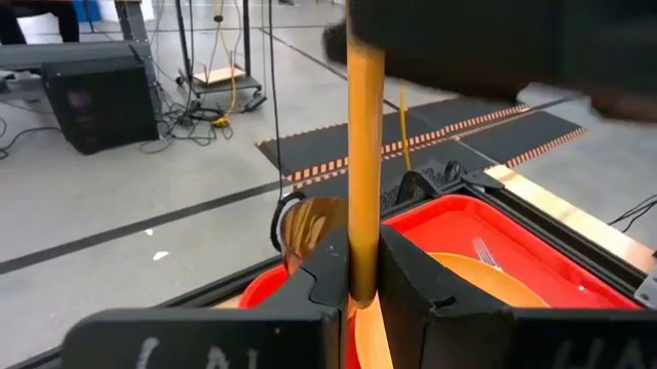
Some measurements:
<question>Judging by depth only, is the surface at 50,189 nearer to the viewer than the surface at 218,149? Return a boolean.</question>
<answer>True</answer>
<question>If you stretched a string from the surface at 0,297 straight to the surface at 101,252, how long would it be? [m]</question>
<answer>Somewhere around 0.33 m.</answer>
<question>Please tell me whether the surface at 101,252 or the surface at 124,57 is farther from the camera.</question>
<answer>The surface at 124,57, it's more distant.</answer>
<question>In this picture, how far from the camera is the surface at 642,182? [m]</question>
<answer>2.28 m or so.</answer>
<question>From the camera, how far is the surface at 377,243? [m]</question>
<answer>The surface at 377,243 sits about 0.09 m away.</answer>
